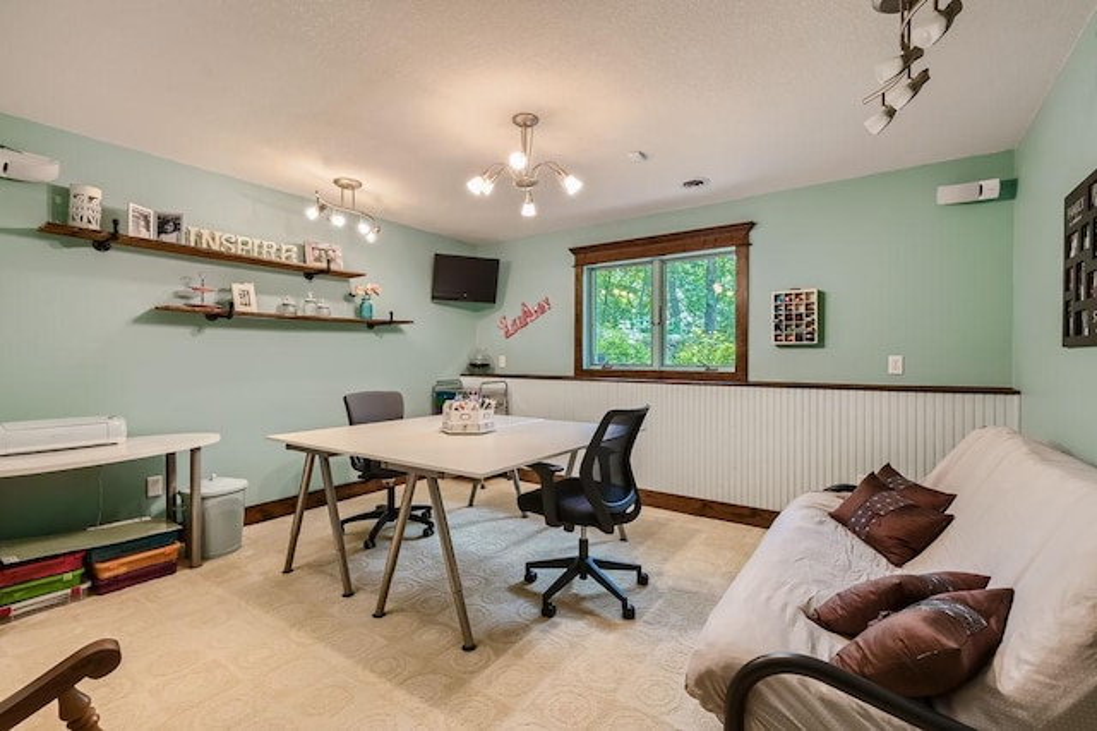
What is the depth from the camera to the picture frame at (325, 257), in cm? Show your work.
Opposite edges: (303, 253), (342, 258)
Real span across the view ≈ 31.8 cm
Apparent span = √((342 - 303)² + (258 - 253)²) = 39 px
Focal length ≈ 490 px
Distance from the camera = focal length · real span / apparent span = 490 · 31.8 / 39 = 399.5 cm
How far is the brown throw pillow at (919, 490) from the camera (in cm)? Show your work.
Opposite edges: (877, 471), (950, 506)
Real span across the view ≈ 35.8 cm
Apparent span = √((950 - 877)² + (506 - 471)²) = 81 px
Distance from the camera = focal length · real span / apparent span = 490 · 35.8 / 81 = 216.6 cm
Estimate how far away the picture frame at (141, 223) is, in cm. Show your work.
Opposite edges: (141, 205), (141, 238)
Real span across the view ≈ 19.8 cm
Apparent span = 238 - 205 = 33 px
Distance from the camera = focal length · real span / apparent span = 490 · 19.8 / 33 = 294.0 cm
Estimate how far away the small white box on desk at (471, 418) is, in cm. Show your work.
Opposite edges: (441, 415), (495, 415)
Real span across the view ≈ 32.2 cm
Apparent span = 495 - 441 = 54 px
Distance from the camera = focal length · real span / apparent span = 490 · 32.2 / 54 = 292.2 cm
